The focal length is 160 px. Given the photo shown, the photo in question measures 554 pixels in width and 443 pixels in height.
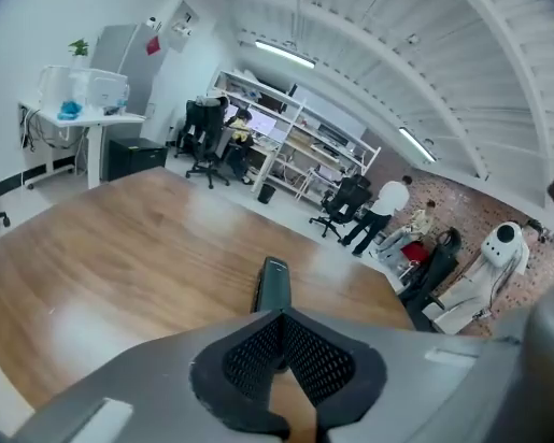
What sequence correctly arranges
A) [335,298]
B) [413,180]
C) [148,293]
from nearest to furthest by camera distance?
1. [148,293]
2. [335,298]
3. [413,180]

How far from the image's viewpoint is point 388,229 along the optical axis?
142.31 inches

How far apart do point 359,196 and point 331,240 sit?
2.634 ft

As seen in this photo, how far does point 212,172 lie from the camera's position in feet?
7.244

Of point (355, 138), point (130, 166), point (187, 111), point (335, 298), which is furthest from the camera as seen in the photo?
point (355, 138)

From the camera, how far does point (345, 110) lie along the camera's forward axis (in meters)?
3.027

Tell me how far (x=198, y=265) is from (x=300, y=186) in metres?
3.247

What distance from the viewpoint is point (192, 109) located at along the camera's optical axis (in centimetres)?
195.5

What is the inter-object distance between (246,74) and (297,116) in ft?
5.615

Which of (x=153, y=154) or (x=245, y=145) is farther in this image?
(x=245, y=145)

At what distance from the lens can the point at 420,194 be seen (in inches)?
120.57

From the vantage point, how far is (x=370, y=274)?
537 millimetres

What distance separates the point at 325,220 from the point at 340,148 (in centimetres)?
155.5

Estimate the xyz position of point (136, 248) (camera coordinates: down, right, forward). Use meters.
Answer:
(0.044, -0.222, 0.207)

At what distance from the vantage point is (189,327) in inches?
6.58

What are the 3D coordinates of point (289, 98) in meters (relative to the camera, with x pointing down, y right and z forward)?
(-2.297, 0.240, 2.580)

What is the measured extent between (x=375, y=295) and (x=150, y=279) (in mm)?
566

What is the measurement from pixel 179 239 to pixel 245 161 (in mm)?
2286

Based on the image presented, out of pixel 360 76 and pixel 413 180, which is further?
pixel 413 180

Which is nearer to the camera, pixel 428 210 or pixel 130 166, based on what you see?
pixel 130 166

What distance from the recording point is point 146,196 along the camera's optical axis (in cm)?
31.3

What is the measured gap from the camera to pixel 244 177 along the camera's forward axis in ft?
8.883

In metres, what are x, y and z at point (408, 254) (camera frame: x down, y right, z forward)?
(0.609, 2.399, 2.467)
